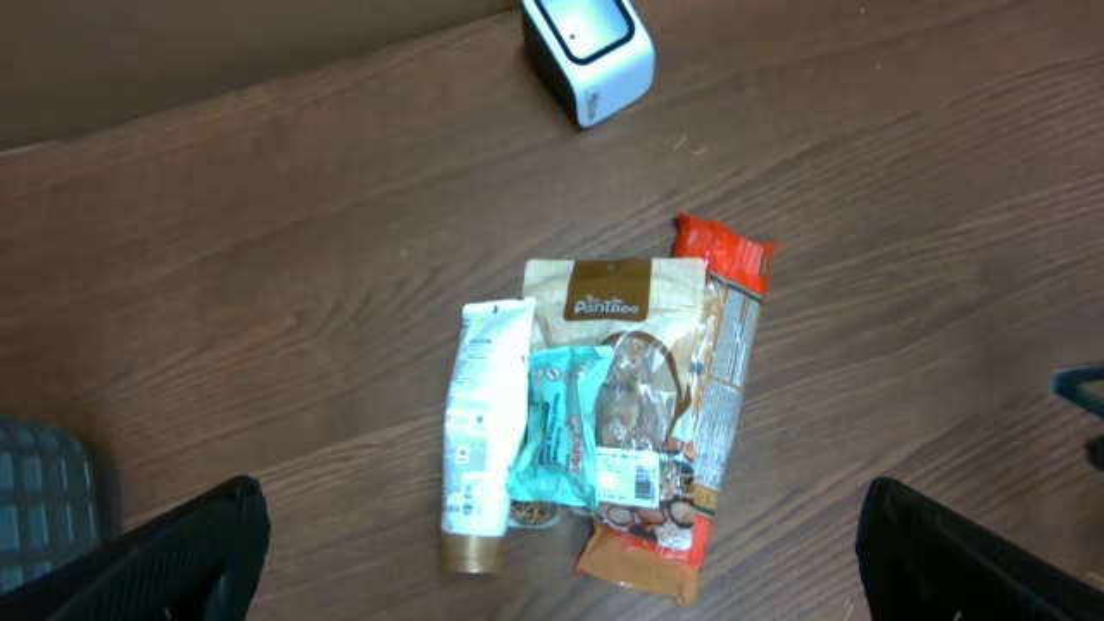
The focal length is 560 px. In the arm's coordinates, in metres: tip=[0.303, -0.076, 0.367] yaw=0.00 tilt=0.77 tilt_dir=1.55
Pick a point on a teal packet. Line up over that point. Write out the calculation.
Teal packet: pixel (554, 471)
Spot straight below the gripper: (542, 495)
Offset right in the picture ≈ 0.008 m
Offset up in the picture ≈ 0.018 m
Picture right, in the arm's axes = (cos(yaw), sin(yaw)) = (cos(0.00), sin(0.00)) = (1.000, 0.000)
Picture up, in the arm's axes = (-sin(yaw), cos(yaw)) = (0.000, 1.000)
Move = offset right × picture right + offset up × picture up = 0.008 × (1.000, 0.000) + 0.018 × (0.000, 1.000) = (0.008, 0.018) m
Goal = tip + move = (0.303, -0.076) + (0.008, 0.018) = (0.311, -0.058) m
Distance to move = √(0.008² + 0.018²) = 0.01970 m
Already lined up (within 0.02 m)? 0.01970 < 0.02, so yes
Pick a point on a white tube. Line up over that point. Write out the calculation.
White tube: pixel (489, 388)
Spot straight below the gripper: (542, 495)
Offset right in the picture ≈ -0.045 m
Offset up in the picture ≈ 0.082 m
Picture right, in the arm's axes = (cos(yaw), sin(yaw)) = (cos(0.00), sin(0.00)) = (1.000, 0.000)
Picture up, in the arm's axes = (-sin(yaw), cos(yaw)) = (0.000, 1.000)
Move = offset right × picture right + offset up × picture up = -0.045 × (1.000, 0.000) + 0.082 × (0.000, 1.000) = (-0.045, 0.082) m
Goal = tip + move = (0.303, -0.076) + (-0.045, 0.082) = (0.258, 0.006) m
Distance to move = √((-0.045)² + 0.082²) = 0.094 m
Already lined up (within 0.02 m)? 0.094 ≥ 0.02, so no
